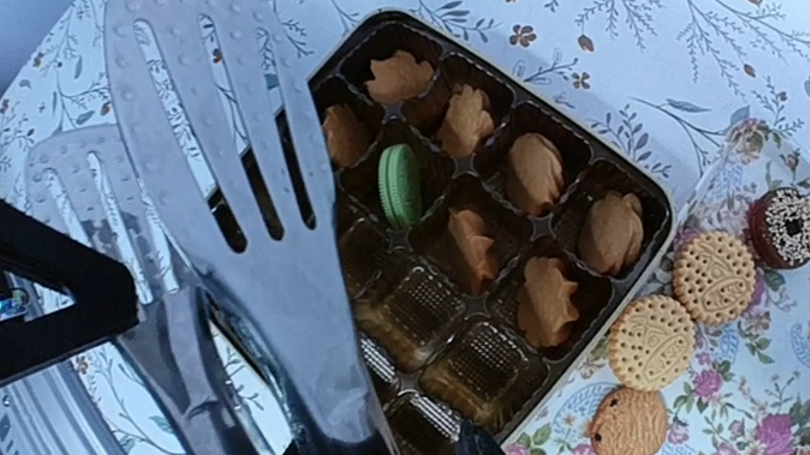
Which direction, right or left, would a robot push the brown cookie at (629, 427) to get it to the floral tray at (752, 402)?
right
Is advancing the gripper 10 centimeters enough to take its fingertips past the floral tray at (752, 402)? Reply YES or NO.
YES
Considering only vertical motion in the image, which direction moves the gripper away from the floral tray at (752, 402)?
up
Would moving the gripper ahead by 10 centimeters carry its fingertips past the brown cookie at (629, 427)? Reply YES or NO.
YES
